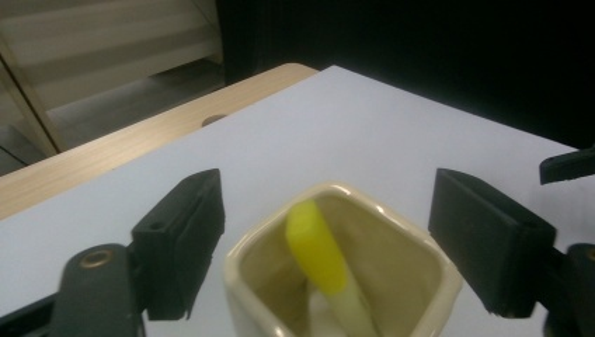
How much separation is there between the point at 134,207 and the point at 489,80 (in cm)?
69.4

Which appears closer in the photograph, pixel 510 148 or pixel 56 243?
pixel 56 243

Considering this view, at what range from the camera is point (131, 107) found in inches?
66.46

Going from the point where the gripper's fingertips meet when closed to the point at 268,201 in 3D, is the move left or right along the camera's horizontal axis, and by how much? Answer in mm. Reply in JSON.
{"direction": "left", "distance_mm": 38}

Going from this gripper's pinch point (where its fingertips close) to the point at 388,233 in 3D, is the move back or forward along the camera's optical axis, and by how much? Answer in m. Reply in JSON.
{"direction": "forward", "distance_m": 0.036}

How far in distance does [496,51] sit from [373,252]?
635 mm

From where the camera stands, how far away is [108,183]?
305mm

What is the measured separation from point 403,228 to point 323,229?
0.124ft

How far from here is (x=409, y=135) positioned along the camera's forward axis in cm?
39.5

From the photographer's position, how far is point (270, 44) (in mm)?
1425

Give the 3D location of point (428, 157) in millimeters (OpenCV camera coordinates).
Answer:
(155, -13, 361)

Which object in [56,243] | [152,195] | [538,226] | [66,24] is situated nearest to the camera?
[538,226]

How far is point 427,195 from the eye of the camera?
1.022ft

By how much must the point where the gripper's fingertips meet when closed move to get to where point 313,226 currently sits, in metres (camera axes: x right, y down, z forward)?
(-0.003, 0.017, 0.017)

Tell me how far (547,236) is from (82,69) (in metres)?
1.54

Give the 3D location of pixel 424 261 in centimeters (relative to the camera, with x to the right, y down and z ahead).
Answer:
(5.8, 4.2, 13.8)

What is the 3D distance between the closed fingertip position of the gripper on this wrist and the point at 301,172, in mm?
219

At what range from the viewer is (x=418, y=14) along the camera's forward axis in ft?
2.39

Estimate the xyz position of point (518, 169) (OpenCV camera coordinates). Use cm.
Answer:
(25.6, 0.0, 35.1)

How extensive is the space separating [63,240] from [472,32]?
0.77m

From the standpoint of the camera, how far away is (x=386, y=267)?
165 mm

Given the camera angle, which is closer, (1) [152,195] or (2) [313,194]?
(2) [313,194]

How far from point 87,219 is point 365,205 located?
0.25 m

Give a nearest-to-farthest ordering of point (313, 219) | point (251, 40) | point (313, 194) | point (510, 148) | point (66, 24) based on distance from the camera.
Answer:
point (313, 219)
point (313, 194)
point (510, 148)
point (66, 24)
point (251, 40)

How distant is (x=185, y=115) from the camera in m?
0.45

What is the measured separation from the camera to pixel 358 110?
43.7cm

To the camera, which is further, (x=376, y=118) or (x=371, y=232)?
(x=376, y=118)
